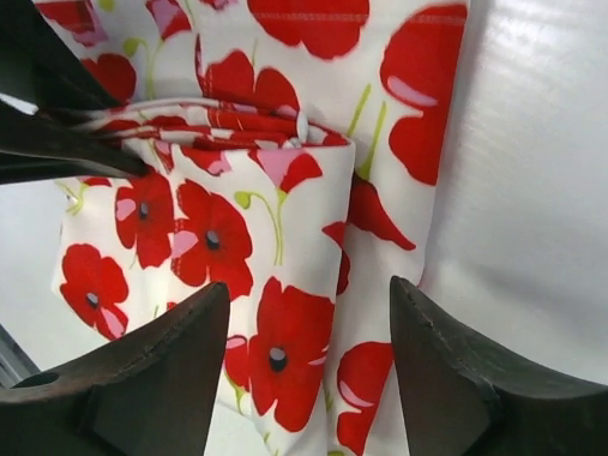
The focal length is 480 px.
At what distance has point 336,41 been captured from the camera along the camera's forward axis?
0.17m

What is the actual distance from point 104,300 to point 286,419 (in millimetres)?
152

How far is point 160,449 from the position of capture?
0.290 feet

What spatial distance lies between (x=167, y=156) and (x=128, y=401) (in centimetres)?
16.0

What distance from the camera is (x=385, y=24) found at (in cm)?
15.9

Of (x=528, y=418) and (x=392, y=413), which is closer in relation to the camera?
(x=528, y=418)

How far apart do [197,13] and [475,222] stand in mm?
146

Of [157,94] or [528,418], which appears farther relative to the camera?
[157,94]

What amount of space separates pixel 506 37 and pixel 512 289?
0.09 m

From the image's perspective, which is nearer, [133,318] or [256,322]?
[256,322]

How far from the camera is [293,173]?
17.9 cm

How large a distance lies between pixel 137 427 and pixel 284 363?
129 millimetres

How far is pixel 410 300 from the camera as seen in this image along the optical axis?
0.12m

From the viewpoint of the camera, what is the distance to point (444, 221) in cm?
17.4

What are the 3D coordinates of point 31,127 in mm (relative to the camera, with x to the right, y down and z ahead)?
(-105, -39, 187)

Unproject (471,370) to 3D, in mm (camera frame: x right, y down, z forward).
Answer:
(28, 23, 76)

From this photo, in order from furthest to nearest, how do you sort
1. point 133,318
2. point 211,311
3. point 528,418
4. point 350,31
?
point 133,318 > point 350,31 > point 211,311 > point 528,418

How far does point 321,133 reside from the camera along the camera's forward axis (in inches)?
7.04

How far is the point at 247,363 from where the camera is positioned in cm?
22.3

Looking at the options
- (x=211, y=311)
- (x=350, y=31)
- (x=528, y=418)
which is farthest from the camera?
(x=350, y=31)

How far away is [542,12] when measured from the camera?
0.14 meters

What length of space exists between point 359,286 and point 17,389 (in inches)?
5.41

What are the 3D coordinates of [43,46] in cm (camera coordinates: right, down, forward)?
(-10.3, -7.2, 19.2)
